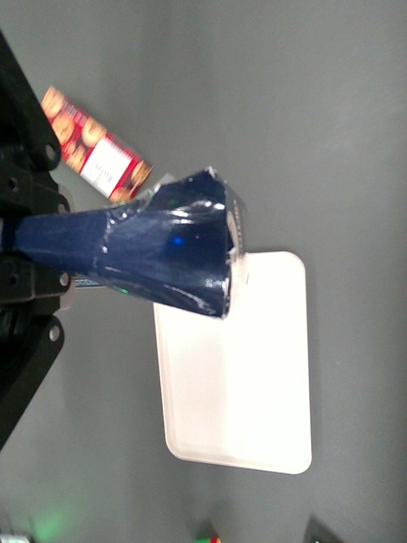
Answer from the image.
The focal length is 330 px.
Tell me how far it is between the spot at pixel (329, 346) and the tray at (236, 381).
approx. 15.0 cm

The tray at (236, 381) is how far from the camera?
approx. 51.2 cm

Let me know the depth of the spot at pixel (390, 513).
approx. 47.1 cm

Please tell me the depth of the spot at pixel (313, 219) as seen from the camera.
approx. 44.4 cm

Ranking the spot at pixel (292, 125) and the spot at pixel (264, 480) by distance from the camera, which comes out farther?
the spot at pixel (264, 480)

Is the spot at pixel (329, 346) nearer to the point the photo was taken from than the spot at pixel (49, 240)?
no

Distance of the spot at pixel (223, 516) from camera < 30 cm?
no

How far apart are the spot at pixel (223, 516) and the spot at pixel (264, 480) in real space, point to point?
approx. 10.5 cm

